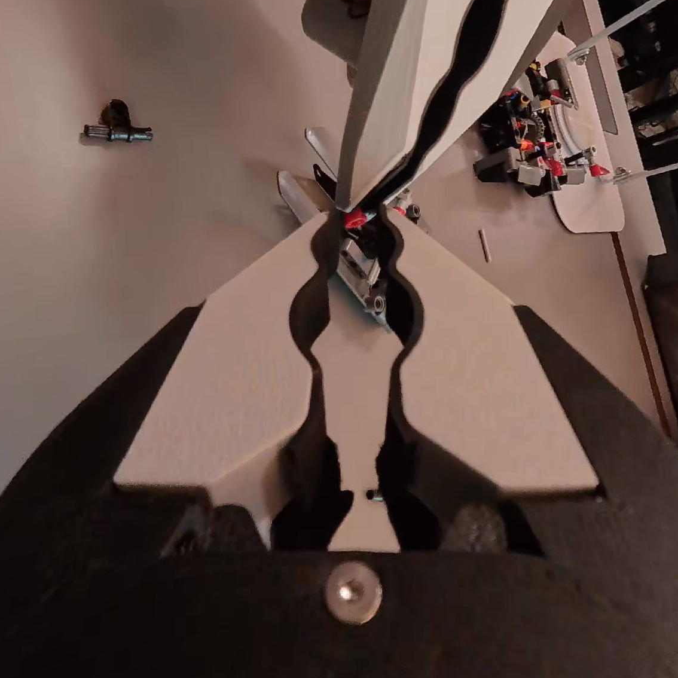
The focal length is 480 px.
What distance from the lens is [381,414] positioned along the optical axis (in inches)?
10.08

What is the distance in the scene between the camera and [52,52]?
16.8 centimetres

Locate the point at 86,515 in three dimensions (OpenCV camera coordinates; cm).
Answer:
(-3.1, 2.1, 6.6)

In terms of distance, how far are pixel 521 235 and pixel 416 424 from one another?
13.36 inches

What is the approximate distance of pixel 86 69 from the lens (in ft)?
0.574

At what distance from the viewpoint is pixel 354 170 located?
13.2 cm

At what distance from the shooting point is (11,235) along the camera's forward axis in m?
0.159

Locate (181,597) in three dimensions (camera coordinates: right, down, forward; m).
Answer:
(-0.016, 0.025, 0.055)

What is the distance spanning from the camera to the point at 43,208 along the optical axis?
6.50 inches

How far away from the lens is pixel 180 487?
6.8cm

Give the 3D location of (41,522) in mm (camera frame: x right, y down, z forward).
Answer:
(-36, 21, 65)

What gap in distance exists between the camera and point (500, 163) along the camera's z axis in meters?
0.321

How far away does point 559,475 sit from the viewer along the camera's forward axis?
0.068 meters
